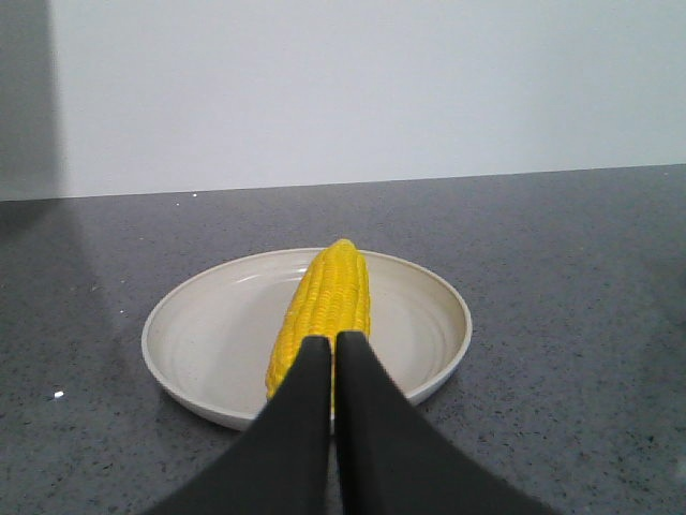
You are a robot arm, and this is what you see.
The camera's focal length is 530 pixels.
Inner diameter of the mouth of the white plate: 18.5 centimetres
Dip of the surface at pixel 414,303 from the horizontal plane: 19 degrees
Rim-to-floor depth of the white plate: 1.9 centimetres
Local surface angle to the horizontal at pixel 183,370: 5 degrees
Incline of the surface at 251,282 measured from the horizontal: 26 degrees
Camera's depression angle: 24 degrees
